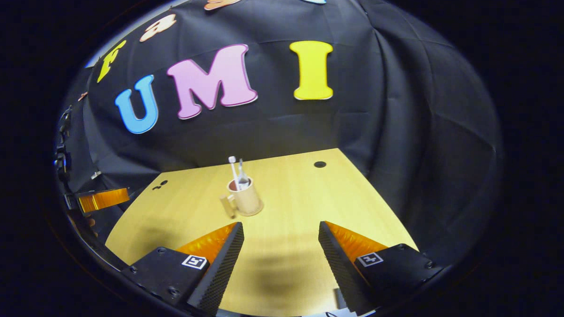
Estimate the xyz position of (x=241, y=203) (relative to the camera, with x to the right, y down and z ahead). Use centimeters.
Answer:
(-11.7, 14.9, 41.2)

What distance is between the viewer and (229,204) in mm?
394

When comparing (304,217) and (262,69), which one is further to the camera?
(262,69)

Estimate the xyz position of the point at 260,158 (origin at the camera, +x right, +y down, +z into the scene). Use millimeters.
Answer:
(-107, 0, 755)

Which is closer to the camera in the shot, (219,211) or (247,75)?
(219,211)

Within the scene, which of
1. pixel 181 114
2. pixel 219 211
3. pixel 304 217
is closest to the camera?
pixel 304 217

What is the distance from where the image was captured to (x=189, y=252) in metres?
0.075

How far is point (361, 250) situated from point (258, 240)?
31.9 cm

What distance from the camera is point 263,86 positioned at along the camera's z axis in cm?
53.3

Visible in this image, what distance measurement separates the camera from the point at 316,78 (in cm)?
52.1

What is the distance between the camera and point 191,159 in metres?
0.722

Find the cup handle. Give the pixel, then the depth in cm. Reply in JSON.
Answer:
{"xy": [227, 206], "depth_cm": 38.8}

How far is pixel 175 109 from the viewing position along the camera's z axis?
52.3 centimetres

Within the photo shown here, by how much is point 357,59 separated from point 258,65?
0.426 m

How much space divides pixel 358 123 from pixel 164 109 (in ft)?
3.009

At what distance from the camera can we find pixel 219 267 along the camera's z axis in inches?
2.59

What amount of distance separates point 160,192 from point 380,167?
1.117 meters

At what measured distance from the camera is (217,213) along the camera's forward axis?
436mm
